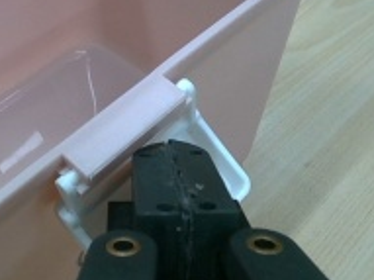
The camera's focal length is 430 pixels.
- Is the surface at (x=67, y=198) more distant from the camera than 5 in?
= No
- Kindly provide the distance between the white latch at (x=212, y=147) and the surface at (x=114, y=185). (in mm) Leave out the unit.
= 26
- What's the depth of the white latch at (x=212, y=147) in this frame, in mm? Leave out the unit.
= 99
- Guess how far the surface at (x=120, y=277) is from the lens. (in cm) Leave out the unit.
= 6.1
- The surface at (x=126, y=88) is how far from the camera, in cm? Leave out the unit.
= 27.0
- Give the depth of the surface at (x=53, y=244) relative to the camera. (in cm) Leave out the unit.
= 9.2
